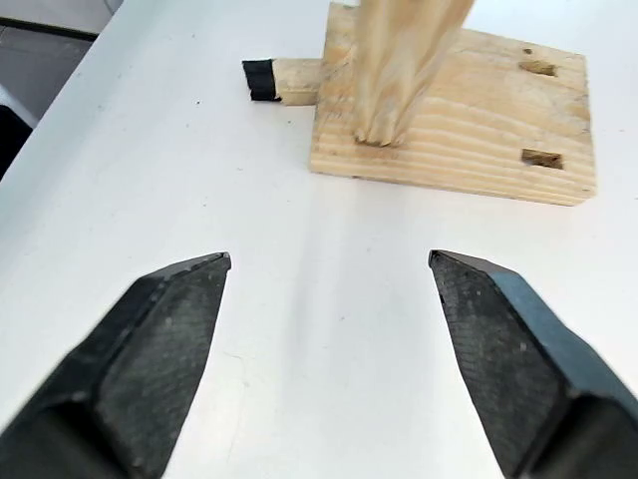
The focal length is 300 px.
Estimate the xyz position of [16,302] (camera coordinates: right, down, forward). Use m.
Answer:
(-0.200, 0.033, 0.194)

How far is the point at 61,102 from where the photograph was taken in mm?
252

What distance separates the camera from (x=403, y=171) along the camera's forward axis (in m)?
0.216

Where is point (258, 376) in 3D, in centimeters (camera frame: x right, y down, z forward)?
(-4.0, 7.7, 18.8)

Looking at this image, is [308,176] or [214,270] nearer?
[214,270]

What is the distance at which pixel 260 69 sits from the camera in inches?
9.46

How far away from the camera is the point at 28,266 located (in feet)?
0.664

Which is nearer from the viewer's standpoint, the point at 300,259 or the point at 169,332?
the point at 169,332

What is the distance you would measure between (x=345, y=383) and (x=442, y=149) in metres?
0.170

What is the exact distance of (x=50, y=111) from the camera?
0.248 metres

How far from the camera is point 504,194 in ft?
0.736

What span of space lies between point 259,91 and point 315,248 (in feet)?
0.448

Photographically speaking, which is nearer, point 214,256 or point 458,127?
point 214,256

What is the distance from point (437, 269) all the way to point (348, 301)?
0.364ft

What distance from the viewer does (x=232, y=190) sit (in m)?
0.230

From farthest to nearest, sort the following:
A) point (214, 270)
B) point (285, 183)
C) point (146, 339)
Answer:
1. point (285, 183)
2. point (214, 270)
3. point (146, 339)

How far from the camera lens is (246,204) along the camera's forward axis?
0.226 metres

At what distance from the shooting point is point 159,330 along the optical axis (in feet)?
0.205

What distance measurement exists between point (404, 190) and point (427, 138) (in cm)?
4.2

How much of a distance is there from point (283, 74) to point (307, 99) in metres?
0.025

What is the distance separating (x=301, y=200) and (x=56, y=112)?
0.220 metres

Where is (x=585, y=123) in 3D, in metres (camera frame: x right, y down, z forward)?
(0.196, -0.097, 0.225)

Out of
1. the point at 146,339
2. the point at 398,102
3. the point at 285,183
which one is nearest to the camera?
the point at 146,339
